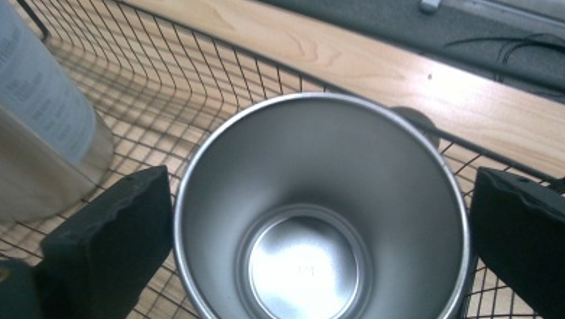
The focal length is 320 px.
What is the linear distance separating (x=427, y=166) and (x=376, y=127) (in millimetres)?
18

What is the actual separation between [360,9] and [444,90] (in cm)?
120.7

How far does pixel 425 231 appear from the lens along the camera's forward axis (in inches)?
3.57

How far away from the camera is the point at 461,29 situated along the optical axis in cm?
123.2

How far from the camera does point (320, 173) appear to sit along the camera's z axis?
107mm

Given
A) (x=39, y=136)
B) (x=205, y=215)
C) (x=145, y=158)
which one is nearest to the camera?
(x=205, y=215)

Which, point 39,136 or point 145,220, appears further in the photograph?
point 39,136

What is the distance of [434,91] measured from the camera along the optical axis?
0.818 ft

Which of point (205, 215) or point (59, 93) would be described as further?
point (59, 93)

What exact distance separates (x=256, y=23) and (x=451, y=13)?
132.0cm

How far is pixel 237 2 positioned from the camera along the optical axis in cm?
30.7

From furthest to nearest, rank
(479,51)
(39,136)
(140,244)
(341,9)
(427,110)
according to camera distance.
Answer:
(341,9)
(479,51)
(427,110)
(39,136)
(140,244)

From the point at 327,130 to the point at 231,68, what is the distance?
185 mm

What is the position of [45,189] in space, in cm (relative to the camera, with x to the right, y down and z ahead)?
(-13.2, 1.7, 17.8)

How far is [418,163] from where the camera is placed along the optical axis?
9.1 cm

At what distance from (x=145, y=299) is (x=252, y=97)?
0.154 m

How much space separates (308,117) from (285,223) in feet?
0.142

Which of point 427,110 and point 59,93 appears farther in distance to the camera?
point 427,110

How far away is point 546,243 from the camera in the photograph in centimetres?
6.4

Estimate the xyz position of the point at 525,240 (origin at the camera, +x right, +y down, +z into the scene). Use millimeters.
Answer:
(55, 18, 69)

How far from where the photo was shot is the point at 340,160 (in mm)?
103

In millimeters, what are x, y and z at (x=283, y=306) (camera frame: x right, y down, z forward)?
(1, 49, 105)

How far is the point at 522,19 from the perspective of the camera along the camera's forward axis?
1.257 meters
